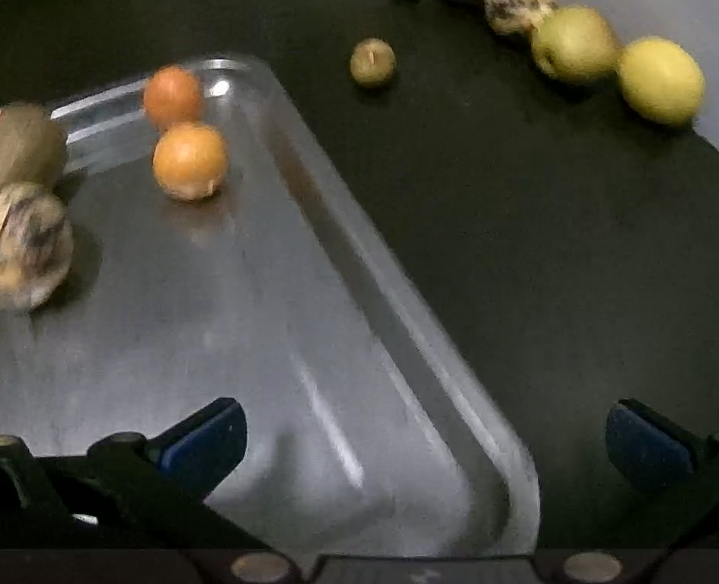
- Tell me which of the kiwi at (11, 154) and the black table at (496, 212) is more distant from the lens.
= black table
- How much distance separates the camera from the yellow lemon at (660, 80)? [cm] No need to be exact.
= 29
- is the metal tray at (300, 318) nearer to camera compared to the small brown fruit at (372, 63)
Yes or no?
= Yes.
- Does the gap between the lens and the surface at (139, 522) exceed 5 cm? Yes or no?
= Yes.
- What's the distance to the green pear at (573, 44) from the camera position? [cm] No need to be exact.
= 30
